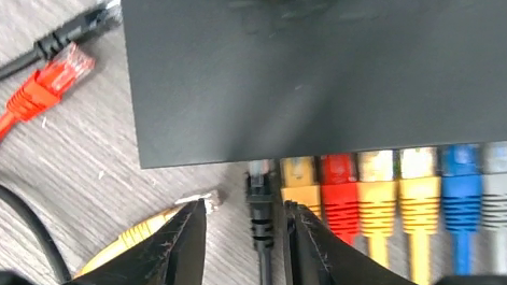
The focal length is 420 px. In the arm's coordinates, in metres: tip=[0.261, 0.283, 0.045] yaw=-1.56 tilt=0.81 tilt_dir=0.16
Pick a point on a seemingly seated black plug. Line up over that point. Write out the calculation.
Seemingly seated black plug: pixel (261, 194)
Going straight down, the gripper lands at: (252, 205)
Gap right in the image ~ 0.003 m
Gap up in the image ~ 0.005 m
Image right, in the arm's axes = (cos(yaw), sin(yaw)) = (cos(-1.56), sin(-1.56)) = (0.011, -1.000)
Image up, in the arm's axes = (-sin(yaw), cos(yaw)) = (1.000, 0.011)
Move = gap right * image right + gap up * image up = 0.003 * (0.011, -1.000) + 0.005 * (1.000, 0.011) = (0.005, -0.003) m
Goal = tip + move = (0.261, 0.283) + (0.005, -0.003) = (0.266, 0.280) m
Distance to move = sqrt(0.005**2 + (-0.003)**2) = 0.006 m
Lined up before moving (within 0.02 m)? 0.006 < 0.02, so yes
